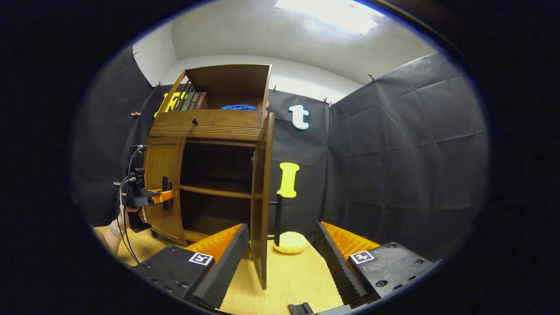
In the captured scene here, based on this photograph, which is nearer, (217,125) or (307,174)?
(217,125)

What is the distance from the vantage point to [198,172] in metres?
0.78

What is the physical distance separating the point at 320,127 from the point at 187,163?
1155 millimetres

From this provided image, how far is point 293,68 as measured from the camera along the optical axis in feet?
5.40

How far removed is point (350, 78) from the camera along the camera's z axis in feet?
6.19

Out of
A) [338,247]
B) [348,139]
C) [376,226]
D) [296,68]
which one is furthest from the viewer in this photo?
[296,68]

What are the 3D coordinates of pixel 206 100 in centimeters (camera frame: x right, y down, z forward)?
(-53.6, -48.9, 82.2)

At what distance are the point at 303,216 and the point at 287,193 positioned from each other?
28.9 cm

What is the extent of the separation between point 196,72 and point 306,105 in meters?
1.05

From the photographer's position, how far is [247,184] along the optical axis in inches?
32.88

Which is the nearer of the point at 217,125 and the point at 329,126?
the point at 217,125

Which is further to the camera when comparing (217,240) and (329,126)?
(329,126)

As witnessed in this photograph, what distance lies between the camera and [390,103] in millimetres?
616

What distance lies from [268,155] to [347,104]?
1162mm

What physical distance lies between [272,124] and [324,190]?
1077 millimetres

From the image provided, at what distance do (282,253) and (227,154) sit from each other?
72.3 cm

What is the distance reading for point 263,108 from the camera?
569mm

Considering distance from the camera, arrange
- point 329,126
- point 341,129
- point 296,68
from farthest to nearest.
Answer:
point 296,68 → point 329,126 → point 341,129

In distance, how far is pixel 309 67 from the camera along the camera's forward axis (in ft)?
5.72

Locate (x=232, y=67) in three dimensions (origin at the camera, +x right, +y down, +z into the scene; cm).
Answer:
(-30.4, -66.2, 65.2)

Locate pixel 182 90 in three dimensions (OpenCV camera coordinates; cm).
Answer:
(-65.4, -52.7, 64.8)

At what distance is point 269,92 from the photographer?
1225 millimetres

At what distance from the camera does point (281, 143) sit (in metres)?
1.14
